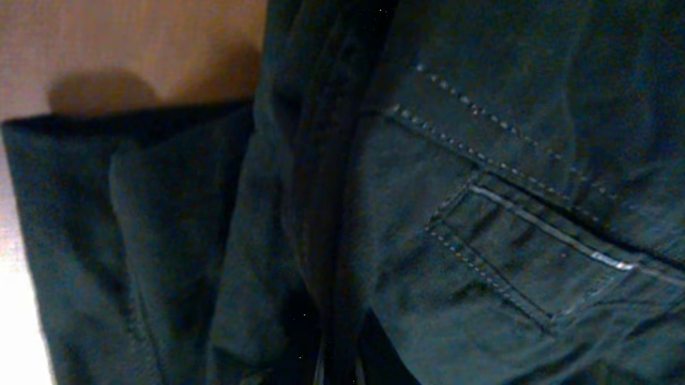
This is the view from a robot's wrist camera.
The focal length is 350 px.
- Can you tell if the spot at (395, 333) is more than 6 cm away from the camera?
A) No
B) Yes
- B) Yes
- Is the spot at (185, 175) out past 5 cm from the camera?
A) No
B) Yes
- B) Yes
- How far is the spot at (395, 333) located from the spot at (185, 175)?
A) 4.1 cm
B) 10.4 cm
C) 6.5 cm
- B) 10.4 cm
